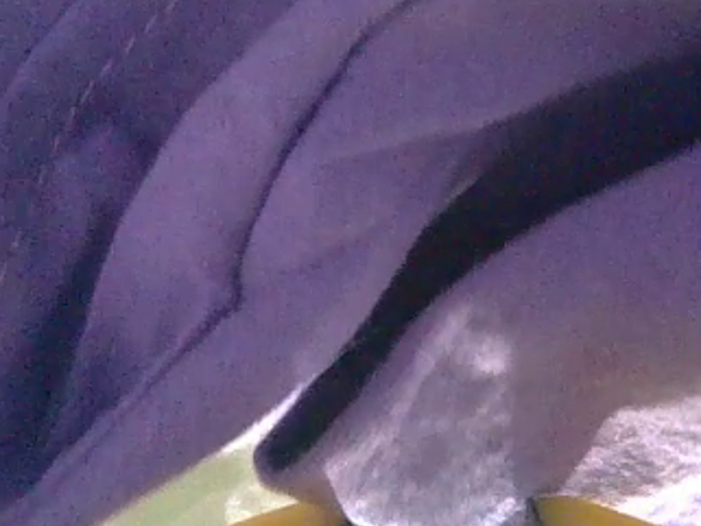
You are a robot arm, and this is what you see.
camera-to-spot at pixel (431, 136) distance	0.070 m.
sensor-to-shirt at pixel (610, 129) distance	0.075 m.
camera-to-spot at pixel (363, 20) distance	0.068 m.
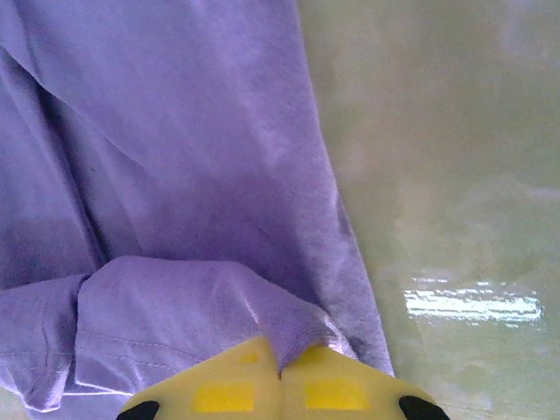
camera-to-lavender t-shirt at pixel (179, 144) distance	0.137 m.
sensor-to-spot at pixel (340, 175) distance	0.123 m.
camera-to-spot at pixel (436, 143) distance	0.108 m.
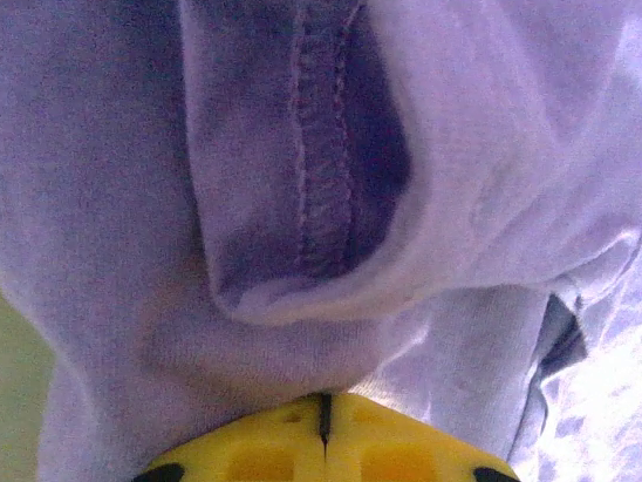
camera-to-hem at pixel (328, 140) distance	0.067 m.
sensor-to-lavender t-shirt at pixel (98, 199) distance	0.060 m.
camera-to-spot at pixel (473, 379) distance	0.103 m.
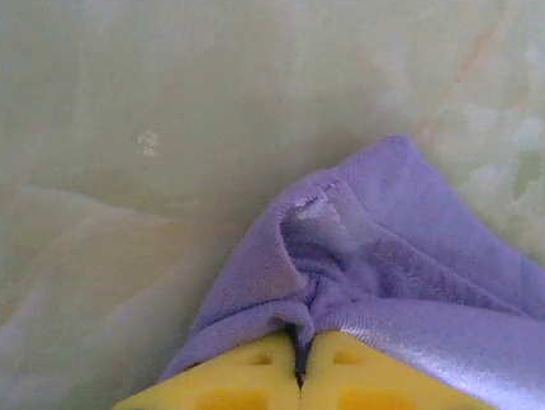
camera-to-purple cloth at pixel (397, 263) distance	0.109 m.
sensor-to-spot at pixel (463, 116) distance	0.115 m.
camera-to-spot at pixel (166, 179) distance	0.084 m.
